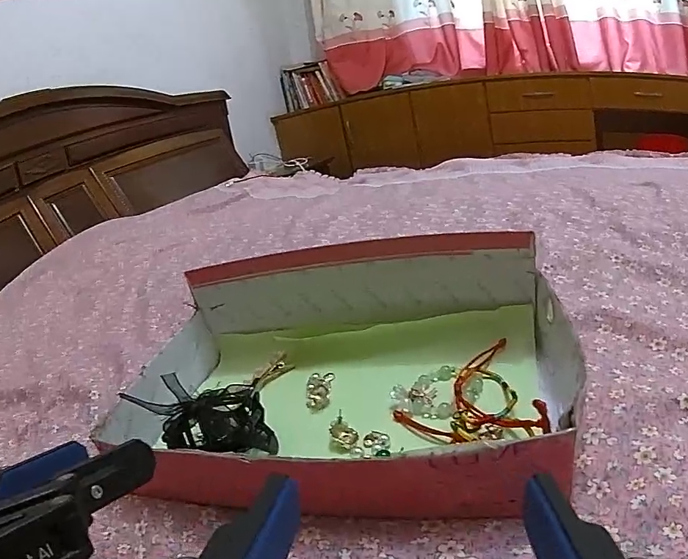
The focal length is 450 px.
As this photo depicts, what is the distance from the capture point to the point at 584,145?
6.249ft

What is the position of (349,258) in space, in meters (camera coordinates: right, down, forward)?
(0.004, -0.015, 0.319)

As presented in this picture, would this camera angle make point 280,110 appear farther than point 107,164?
Yes

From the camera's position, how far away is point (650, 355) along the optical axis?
0.784ft

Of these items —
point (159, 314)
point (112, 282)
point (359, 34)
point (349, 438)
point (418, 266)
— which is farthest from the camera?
point (359, 34)

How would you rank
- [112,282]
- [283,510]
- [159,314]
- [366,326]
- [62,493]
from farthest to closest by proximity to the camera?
[112,282]
[159,314]
[366,326]
[62,493]
[283,510]

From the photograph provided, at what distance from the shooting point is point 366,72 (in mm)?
2316

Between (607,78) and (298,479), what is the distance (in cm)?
227.8

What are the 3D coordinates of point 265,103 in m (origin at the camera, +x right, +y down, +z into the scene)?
(-0.450, -0.981, 2.344)

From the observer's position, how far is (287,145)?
241.6 cm

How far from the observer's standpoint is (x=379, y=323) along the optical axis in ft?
1.11

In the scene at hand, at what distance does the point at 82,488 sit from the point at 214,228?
2.436 feet

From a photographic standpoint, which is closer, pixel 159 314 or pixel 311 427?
pixel 311 427

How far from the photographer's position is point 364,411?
271mm

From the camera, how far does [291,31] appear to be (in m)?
2.47

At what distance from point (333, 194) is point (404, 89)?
130.2cm

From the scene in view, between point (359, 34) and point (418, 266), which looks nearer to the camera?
point (418, 266)

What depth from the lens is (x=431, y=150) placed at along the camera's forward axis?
2177mm

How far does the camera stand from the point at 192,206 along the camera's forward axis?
108.4 cm

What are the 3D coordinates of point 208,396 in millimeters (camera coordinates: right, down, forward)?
(-84, 67, 258)

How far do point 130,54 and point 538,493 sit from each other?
1.89m

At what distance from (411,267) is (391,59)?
235.0 cm

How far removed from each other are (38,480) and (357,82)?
2.48 m
